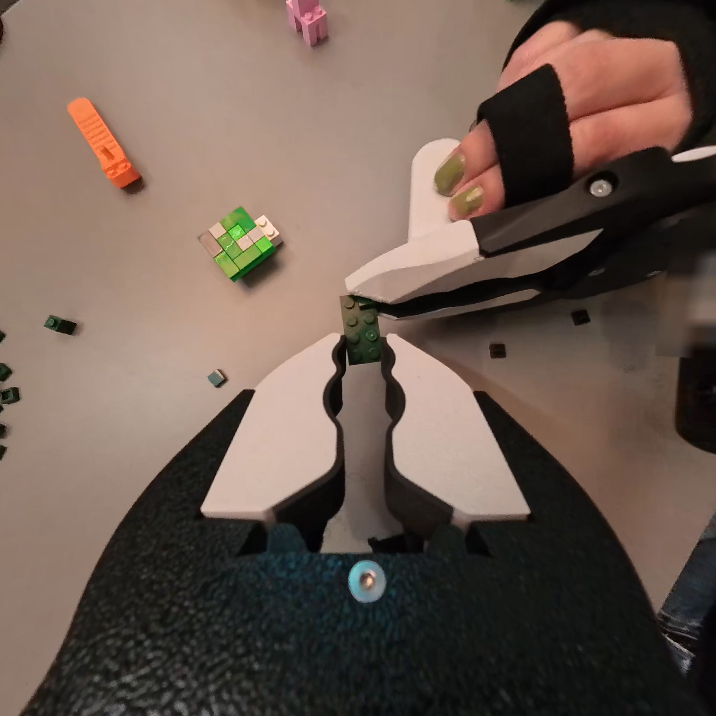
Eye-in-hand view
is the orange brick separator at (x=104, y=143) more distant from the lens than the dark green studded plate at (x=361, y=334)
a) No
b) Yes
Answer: b) Yes
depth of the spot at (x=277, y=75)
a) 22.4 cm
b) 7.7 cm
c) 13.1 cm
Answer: a) 22.4 cm
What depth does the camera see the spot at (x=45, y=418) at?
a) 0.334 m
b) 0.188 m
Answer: b) 0.188 m
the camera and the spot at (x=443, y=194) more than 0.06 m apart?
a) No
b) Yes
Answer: b) Yes
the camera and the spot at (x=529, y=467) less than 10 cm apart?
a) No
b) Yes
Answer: b) Yes
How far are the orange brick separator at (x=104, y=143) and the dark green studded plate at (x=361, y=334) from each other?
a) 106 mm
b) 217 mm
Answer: b) 217 mm
